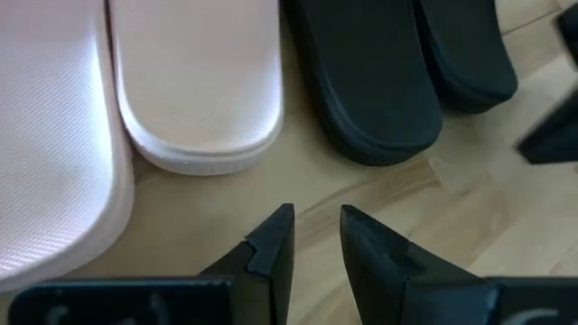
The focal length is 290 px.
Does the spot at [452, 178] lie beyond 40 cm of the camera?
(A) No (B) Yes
A
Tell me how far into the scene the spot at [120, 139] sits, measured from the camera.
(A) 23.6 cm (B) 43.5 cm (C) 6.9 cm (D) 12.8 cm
D
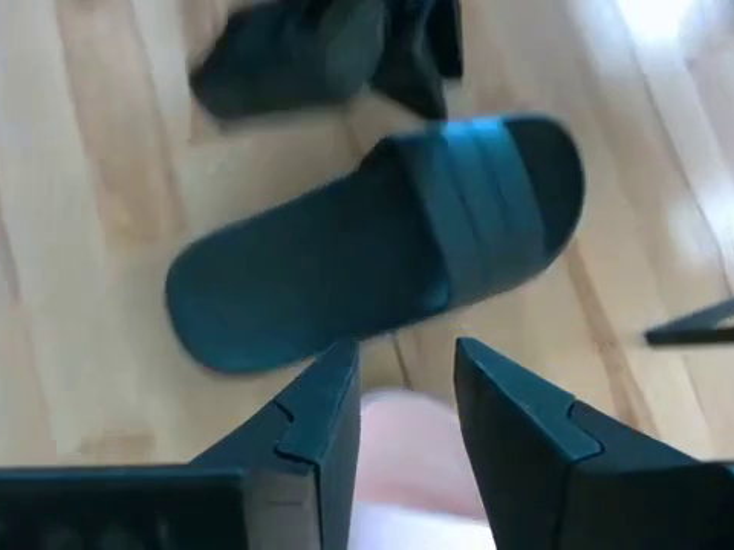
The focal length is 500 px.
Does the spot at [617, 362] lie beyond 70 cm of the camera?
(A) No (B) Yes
A
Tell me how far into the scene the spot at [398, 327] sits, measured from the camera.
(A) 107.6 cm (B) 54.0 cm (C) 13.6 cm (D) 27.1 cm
D
